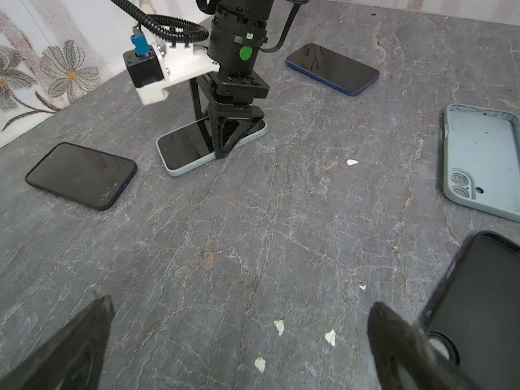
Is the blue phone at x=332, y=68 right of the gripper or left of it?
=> Right!
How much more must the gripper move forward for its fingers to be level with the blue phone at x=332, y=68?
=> Still 38.0 cm.
